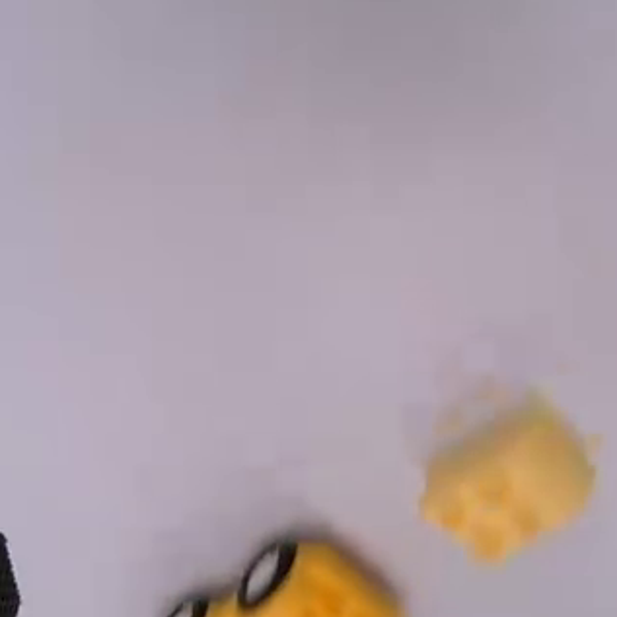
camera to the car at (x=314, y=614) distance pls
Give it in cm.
Approx. 26.5 centimetres.

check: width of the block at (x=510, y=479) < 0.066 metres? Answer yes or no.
Yes.

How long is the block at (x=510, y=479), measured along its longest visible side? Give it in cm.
Approx. 5.4 centimetres.

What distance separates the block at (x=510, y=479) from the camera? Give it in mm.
Approx. 236 millimetres.

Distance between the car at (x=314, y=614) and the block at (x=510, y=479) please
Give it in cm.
Approx. 8.8 centimetres.

